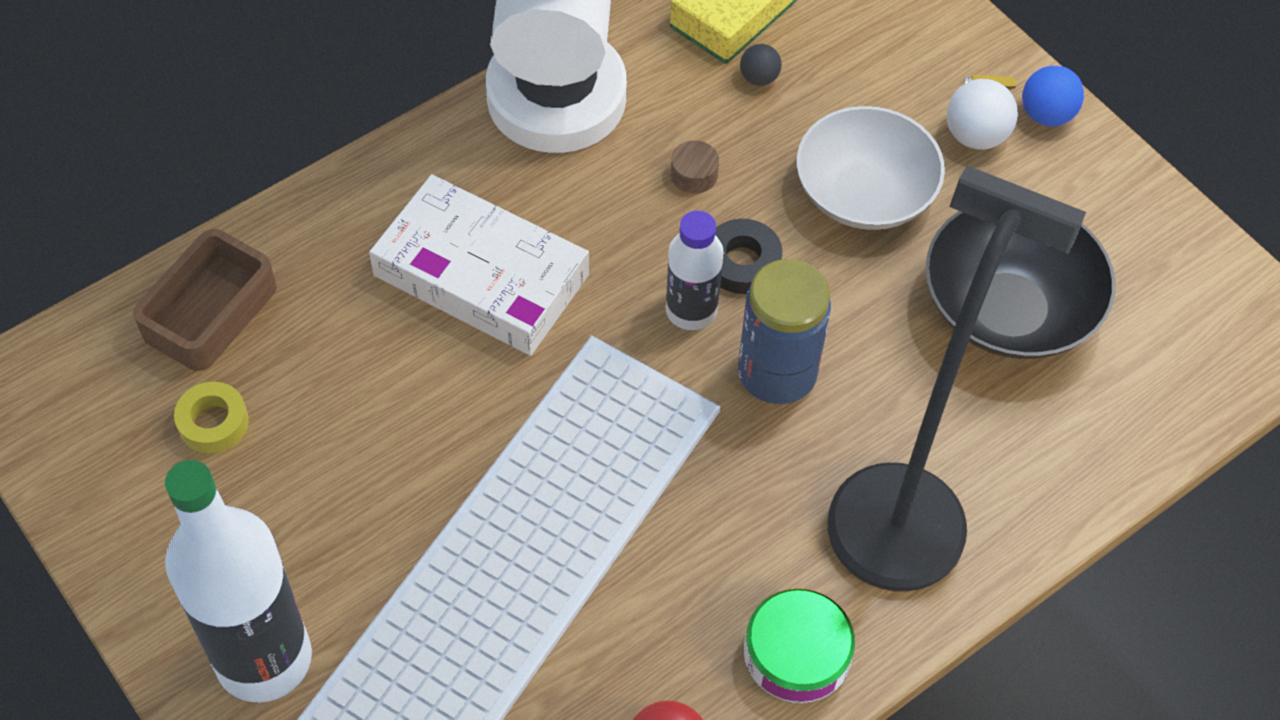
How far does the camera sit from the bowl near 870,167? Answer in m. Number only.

1.68

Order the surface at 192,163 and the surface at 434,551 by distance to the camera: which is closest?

surface at 434,551

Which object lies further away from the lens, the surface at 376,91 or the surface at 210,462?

surface at 376,91

